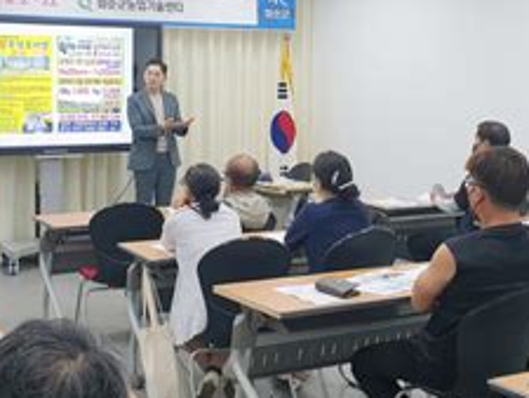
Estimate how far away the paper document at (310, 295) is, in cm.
293.4
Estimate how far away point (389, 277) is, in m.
3.098
